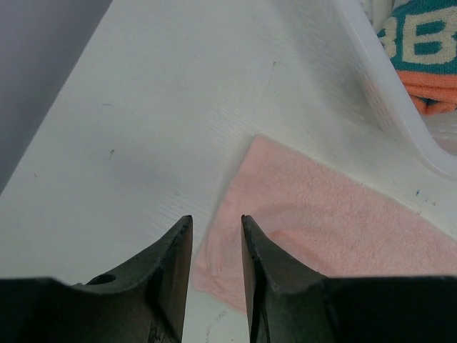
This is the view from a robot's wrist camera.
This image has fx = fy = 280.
The towel at x=418, y=37 is positioned to the gripper's right.
From the fingertips, the distance to the pink cloth at x=345, y=230 comes to 16.5 centimeters.
Aligning the TCP with the white basket at x=425, y=135 requires a shift to the right.
Looking through the camera, the towel at x=418, y=37 is about 21.1 centimeters away.
The forward distance from the fingertips along the gripper's pointing direction to the white basket at x=425, y=135 is 4.4 centimeters.
